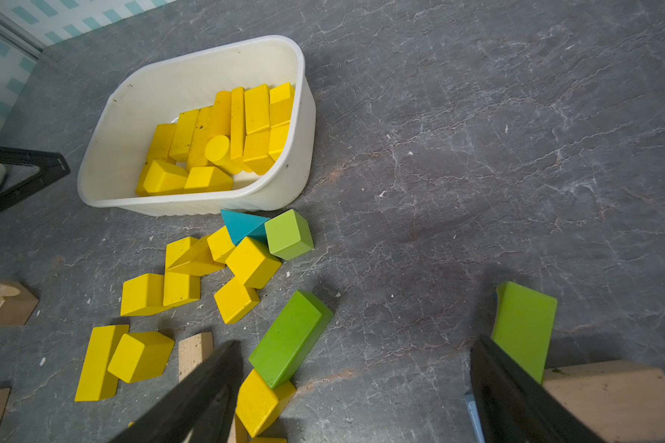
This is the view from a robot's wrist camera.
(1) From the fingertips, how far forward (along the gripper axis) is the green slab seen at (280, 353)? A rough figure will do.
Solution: ~6 cm.
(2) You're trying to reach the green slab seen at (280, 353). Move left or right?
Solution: Left.
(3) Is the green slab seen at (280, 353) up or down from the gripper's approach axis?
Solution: Down.
